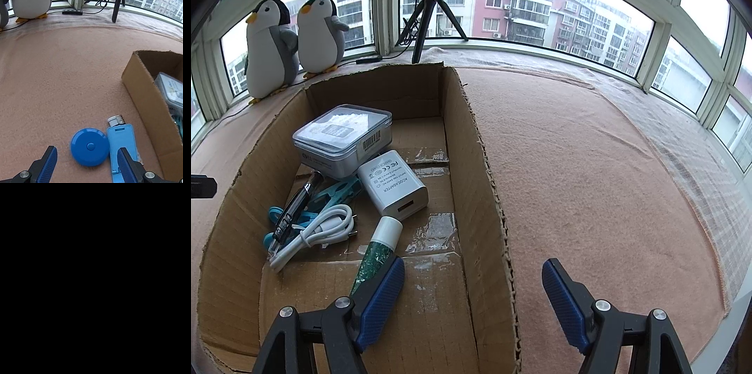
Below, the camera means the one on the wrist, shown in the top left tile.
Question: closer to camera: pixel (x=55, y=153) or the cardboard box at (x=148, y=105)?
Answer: Pixel (x=55, y=153).

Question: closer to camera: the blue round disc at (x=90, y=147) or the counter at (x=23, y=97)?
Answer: The blue round disc.

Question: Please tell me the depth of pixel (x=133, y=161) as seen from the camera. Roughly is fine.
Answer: 8 centimetres.

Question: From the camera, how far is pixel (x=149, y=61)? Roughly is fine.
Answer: 22 centimetres.

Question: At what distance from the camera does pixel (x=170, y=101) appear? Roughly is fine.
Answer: 17 centimetres.

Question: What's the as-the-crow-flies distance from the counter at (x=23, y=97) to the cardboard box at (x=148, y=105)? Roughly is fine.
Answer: 19 centimetres.

